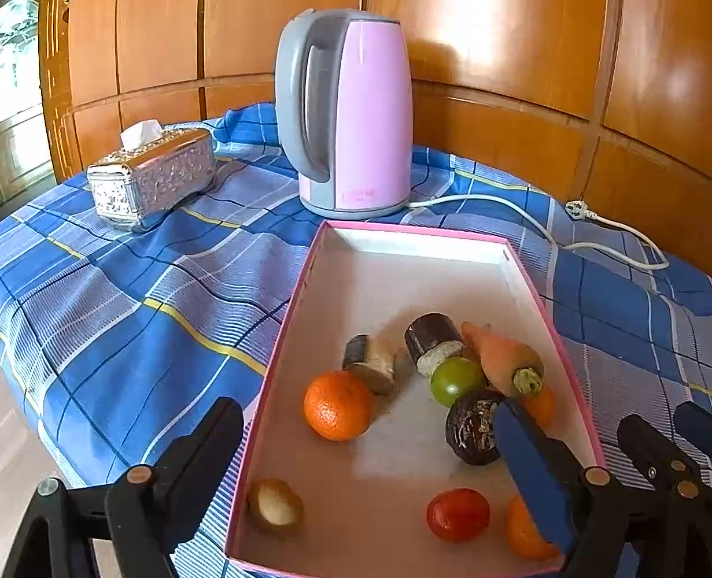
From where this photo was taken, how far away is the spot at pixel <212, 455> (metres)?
The camera is 0.085 m from the spot at pixel <212, 455>.

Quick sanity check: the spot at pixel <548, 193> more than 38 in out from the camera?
Nope

